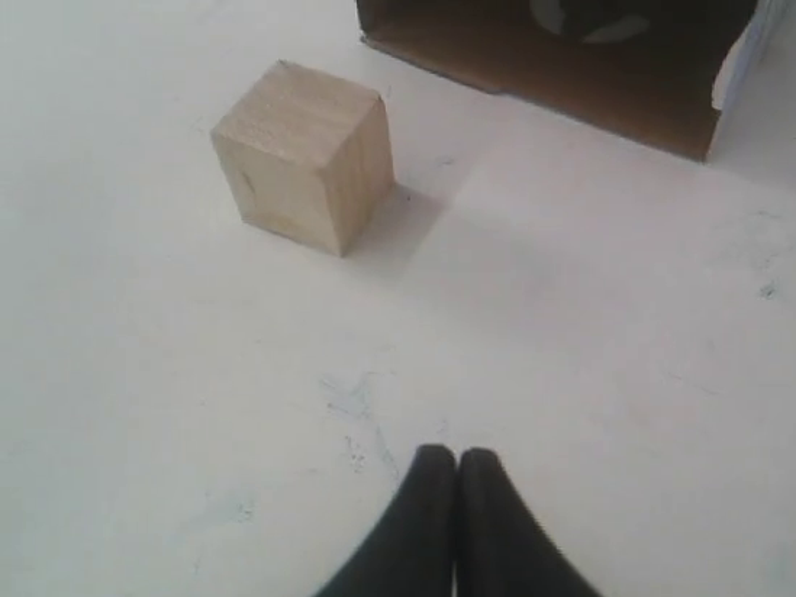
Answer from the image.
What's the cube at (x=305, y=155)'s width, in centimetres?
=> 9.6 cm.
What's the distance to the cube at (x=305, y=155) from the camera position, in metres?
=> 0.348 m.
